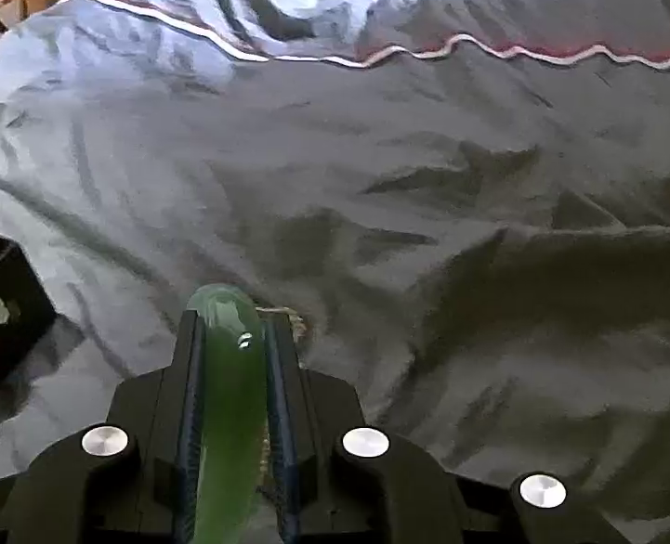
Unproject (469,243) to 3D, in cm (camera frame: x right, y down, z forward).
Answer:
(7.5, -1.4, 31.4)

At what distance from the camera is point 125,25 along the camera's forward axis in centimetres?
52.7

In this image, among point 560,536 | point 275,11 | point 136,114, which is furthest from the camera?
point 275,11

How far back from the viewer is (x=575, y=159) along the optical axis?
0.36m

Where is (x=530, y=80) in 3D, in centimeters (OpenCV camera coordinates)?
(16.8, -15.3, 44.4)

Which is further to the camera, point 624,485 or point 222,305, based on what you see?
point 624,485

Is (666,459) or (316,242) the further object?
(316,242)

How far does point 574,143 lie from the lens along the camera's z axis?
378 millimetres

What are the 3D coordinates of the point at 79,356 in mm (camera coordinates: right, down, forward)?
(-151, 54, 321)

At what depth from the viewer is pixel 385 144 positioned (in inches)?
16.02

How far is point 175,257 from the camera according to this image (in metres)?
0.36

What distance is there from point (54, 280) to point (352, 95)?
0.928ft

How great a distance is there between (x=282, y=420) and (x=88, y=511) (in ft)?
0.11

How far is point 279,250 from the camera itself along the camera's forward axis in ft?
1.18

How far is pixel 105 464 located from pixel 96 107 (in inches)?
18.94

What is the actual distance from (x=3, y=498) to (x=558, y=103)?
1.475 ft

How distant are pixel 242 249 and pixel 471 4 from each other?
36.6 centimetres

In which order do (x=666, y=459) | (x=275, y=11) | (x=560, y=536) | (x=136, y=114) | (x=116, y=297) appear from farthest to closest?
(x=275, y=11) > (x=136, y=114) > (x=116, y=297) > (x=666, y=459) > (x=560, y=536)

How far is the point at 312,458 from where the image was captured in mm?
78

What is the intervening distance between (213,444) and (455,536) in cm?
6.4

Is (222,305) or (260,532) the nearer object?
(222,305)

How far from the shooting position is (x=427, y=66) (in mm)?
481

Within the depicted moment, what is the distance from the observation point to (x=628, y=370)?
0.884 feet
